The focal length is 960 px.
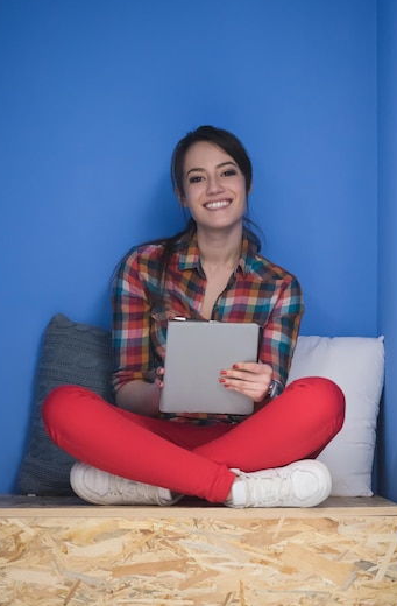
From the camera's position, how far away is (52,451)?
8.51ft

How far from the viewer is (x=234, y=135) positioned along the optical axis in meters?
2.75

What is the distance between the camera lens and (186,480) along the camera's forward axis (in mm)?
2114

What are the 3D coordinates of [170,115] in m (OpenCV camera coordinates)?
(-0.09, -0.57, 2.92)

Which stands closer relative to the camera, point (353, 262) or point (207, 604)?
point (207, 604)

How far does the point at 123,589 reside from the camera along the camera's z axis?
7.00ft

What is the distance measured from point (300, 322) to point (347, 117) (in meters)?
0.65

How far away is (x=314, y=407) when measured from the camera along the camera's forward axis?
2.20 meters

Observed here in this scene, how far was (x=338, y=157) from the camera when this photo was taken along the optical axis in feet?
9.61

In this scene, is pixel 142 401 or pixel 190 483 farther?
pixel 142 401

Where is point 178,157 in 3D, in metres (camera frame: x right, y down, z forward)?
(-0.06, -0.41, 2.71)

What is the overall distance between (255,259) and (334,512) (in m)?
0.79

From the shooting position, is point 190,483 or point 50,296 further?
point 50,296

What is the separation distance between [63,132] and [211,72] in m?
0.49

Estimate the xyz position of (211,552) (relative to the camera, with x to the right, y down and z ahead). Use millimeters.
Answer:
(29, 563, 2152)

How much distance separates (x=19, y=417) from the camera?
9.16ft

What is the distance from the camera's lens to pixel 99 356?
271 centimetres

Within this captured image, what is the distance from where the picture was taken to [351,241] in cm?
291

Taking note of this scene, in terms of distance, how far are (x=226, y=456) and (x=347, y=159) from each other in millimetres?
1130

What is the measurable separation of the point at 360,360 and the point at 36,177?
1.10m

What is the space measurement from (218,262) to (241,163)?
0.29 meters
